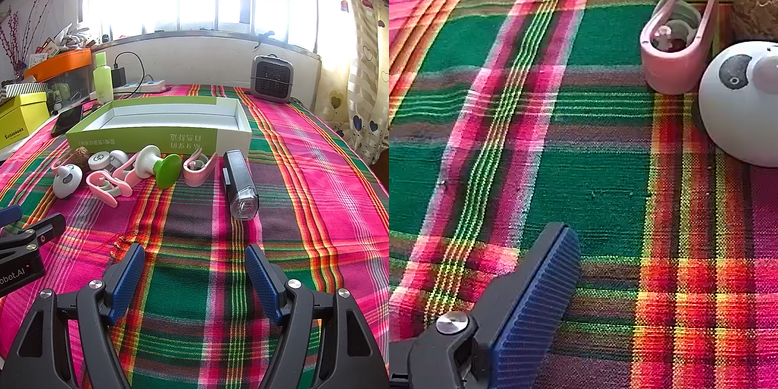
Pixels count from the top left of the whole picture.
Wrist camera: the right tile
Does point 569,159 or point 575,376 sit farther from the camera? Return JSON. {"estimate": "point 569,159"}
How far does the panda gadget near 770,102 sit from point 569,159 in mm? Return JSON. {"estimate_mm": 66}
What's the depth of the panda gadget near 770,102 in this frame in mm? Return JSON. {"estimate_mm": 119}
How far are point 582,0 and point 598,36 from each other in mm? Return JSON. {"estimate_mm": 29}
